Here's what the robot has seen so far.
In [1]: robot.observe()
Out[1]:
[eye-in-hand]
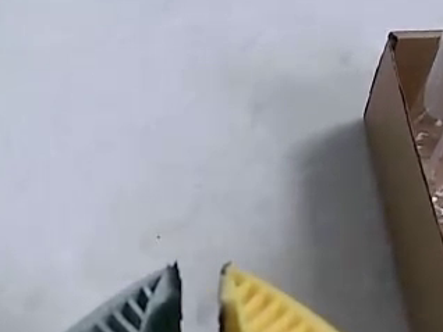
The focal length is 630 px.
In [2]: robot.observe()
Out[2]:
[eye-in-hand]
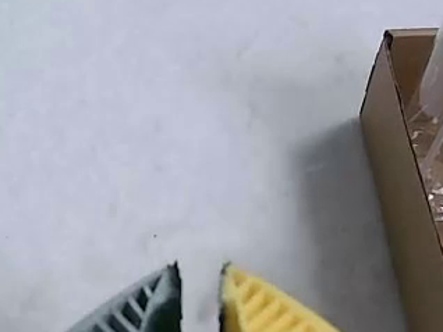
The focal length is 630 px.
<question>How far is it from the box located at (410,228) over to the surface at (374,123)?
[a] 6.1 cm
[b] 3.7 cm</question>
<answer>[a]</answer>
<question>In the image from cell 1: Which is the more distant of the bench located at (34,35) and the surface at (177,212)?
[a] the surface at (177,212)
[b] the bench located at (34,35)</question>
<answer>[b]</answer>
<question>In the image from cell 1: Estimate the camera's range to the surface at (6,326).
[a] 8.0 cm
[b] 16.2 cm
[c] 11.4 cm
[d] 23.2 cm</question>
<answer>[d]</answer>
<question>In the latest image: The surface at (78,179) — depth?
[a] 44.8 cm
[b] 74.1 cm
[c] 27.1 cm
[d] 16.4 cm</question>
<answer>[c]</answer>
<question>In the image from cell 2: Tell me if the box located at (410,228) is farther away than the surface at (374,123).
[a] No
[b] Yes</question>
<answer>[a]</answer>
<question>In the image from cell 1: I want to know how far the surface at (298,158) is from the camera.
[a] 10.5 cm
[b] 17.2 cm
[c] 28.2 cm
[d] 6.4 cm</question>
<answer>[c]</answer>
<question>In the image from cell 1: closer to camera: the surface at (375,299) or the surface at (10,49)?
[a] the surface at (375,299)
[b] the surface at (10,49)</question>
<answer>[a]</answer>
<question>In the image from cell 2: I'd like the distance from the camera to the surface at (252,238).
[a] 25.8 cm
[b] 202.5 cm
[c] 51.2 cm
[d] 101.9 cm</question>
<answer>[a]</answer>
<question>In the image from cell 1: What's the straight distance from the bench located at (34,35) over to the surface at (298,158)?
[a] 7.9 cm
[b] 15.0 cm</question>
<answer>[b]</answer>
